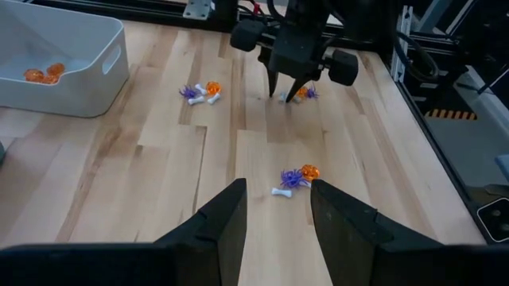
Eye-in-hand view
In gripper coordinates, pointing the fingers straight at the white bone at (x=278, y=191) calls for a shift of 2cm right and 11cm down.
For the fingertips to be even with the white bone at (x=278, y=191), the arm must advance 18cm.
